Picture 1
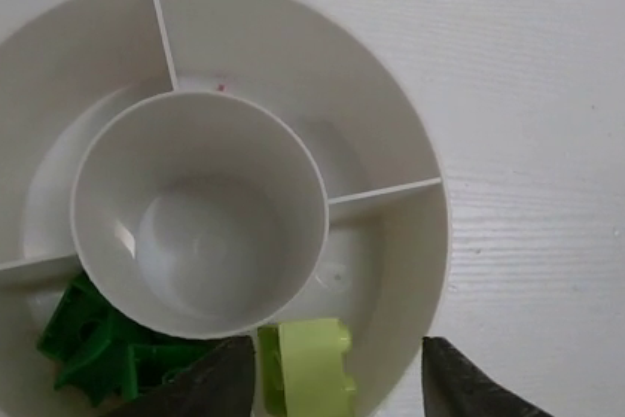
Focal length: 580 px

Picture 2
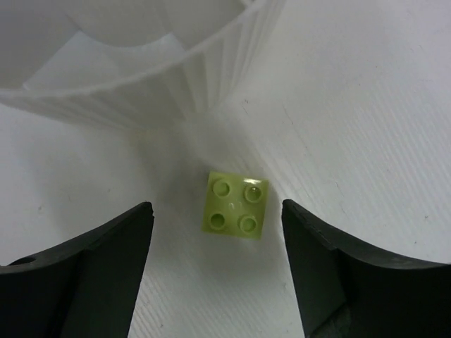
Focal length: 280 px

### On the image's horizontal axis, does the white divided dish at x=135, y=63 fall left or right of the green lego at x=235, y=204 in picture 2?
Left

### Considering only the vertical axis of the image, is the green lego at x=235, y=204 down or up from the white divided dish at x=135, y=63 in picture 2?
Down

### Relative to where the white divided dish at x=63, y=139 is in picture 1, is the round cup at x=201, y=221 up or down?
Down

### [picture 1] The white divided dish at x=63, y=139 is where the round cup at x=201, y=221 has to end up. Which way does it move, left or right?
Left

